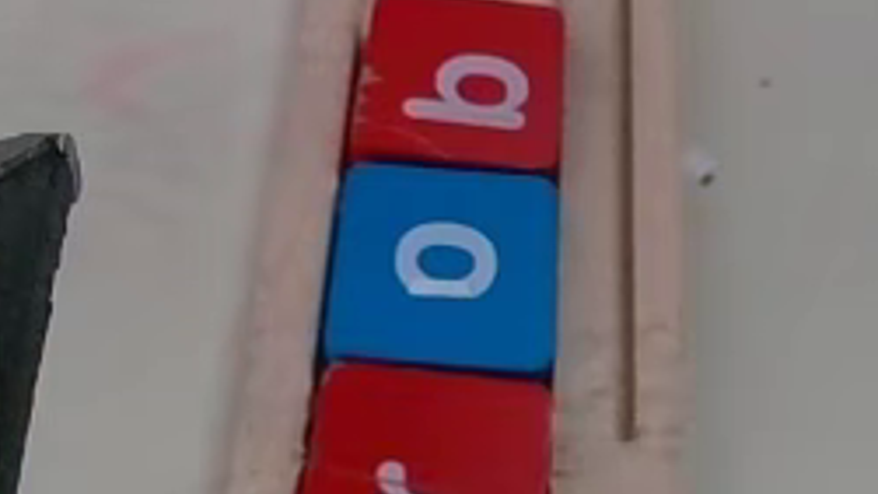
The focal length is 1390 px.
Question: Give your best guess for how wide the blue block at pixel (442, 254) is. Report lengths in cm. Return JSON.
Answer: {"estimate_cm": 3.1}

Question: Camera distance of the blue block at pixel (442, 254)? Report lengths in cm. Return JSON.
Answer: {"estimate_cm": 19.2}

